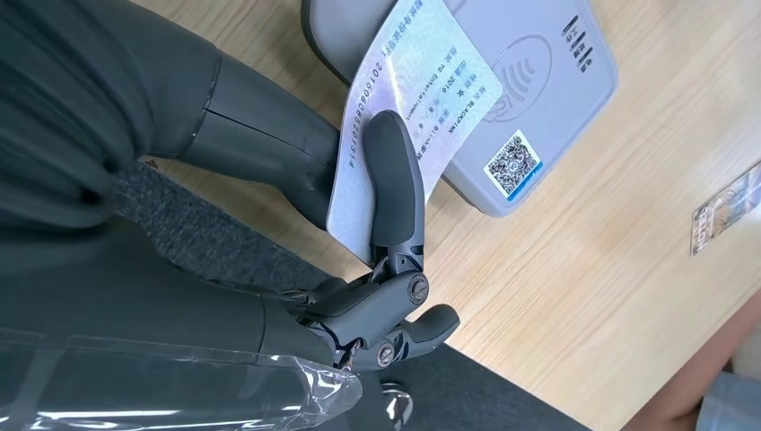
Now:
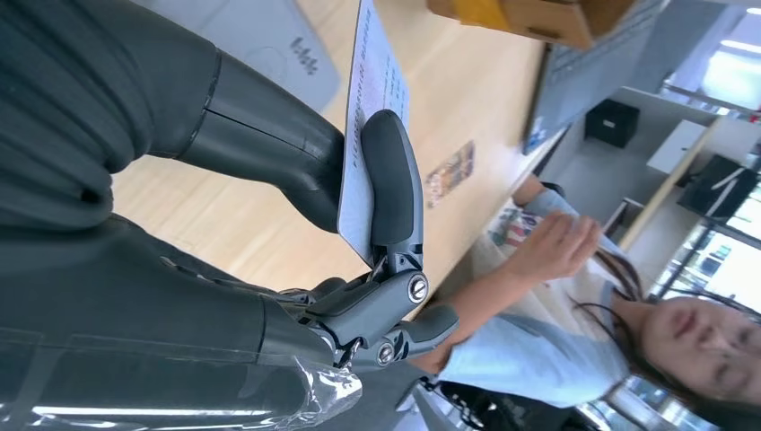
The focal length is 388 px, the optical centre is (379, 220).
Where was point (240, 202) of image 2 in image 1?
[461, 252]
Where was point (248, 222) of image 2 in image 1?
[468, 277]
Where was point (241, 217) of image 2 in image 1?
[461, 271]
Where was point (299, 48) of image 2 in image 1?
[572, 31]
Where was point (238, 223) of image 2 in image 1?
[456, 278]
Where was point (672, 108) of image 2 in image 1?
out of view
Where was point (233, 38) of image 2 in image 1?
[491, 23]
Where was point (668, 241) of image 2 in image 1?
out of view
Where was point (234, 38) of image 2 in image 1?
[492, 23]
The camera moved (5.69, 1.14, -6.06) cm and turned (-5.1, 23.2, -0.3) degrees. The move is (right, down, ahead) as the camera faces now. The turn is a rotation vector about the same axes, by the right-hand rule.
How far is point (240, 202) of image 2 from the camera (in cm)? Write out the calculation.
In image 1: (461, 252)
Lens distortion: small
With the camera's turn undone = (461, 252) rotated by (5.1, -23.2, 0.3) degrees = (302, 217)
Shift in x = 302 - 240 = 62 px
Pixels from centre = 302 - 379 = -77 px
Depth = (focal length × move right - pixels from centre × move ahead) / shift = (388 × 5.69 - (-77) × (-6.06)) / 62 = (2207.72 - 466.62) / 62 = 1741.1 / 62 = 28.1 cm
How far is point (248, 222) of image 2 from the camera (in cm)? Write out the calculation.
In image 1: (468, 277)
Lens distortion: small
With the camera's turn undone = (468, 277) rotated by (5.1, -23.2, 0.3) degrees = (308, 241)
Shift in x = 308 - 248 = 60 px
Pixels from centre = 308 - 379 = -71 px
Depth = (focal length × move right - pixels from centre × move ahead) / shift = (388 × 5.69 - (-71) × (-6.06)) / 60 = (2207.72 - 430.26) / 60 = 1777.46 / 60 = 29.6 cm
